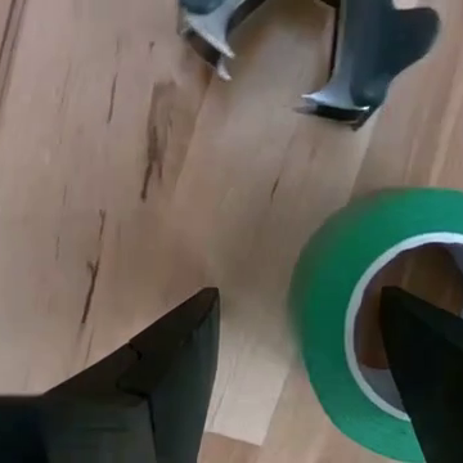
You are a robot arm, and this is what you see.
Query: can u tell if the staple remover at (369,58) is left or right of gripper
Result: Right
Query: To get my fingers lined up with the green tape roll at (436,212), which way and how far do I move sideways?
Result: Right by 1.1 in
